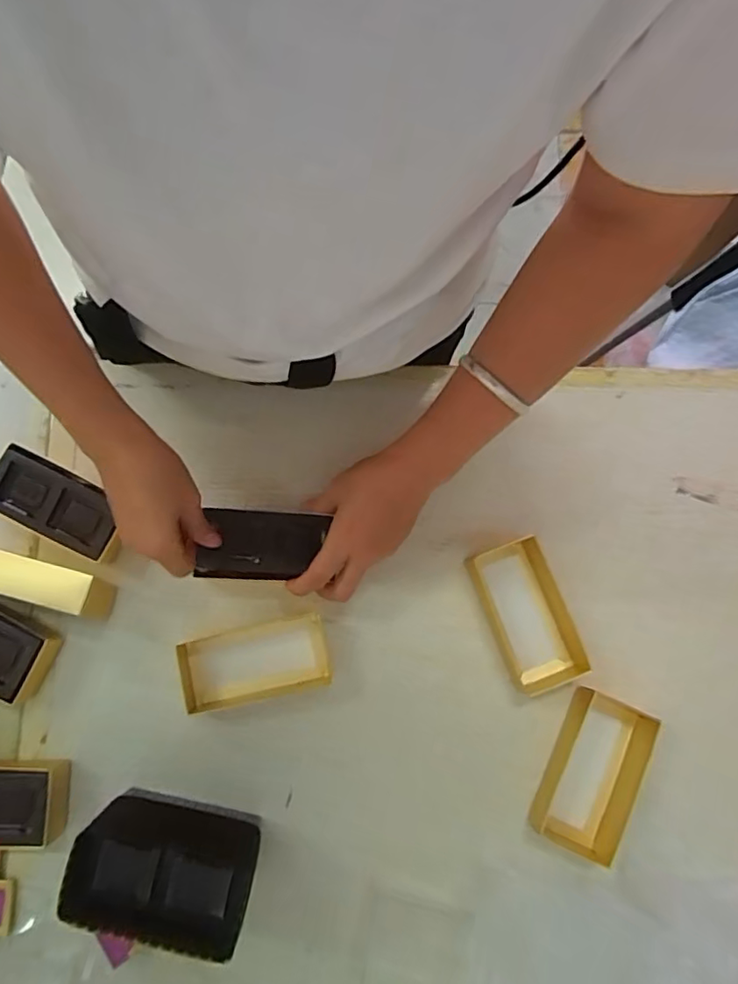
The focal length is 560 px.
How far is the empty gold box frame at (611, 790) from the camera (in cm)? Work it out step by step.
Edge pixels: (622, 701), (566, 849)
Actual size: about 12.3 cm
Size in the image = sqrt((622 - 566)^2 + (849 - 701)^2) = 158 px
Depth = focal length * actual size / size in the image = 560 * 12.3 / 158 = 43.6 cm
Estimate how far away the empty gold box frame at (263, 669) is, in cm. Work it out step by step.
Edge pixels: (180, 680), (327, 646)
Actual size: about 12.2 cm
Size in the image = sqrt((327 - 180)^2 + (680 - 646)^2) = 151 px
Depth = focal length * actual size / size in the image = 560 * 12.2 / 151 = 45.2 cm
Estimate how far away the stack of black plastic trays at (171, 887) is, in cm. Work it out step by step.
Edge pixels: (70, 851), (250, 896)
Actual size: about 13.1 cm
Size in the image = sqrt((250 - 70)^2 + (896 - 851)^2) = 186 px
Depth = focal length * actual size / size in the image = 560 * 13.1 / 186 = 39.4 cm
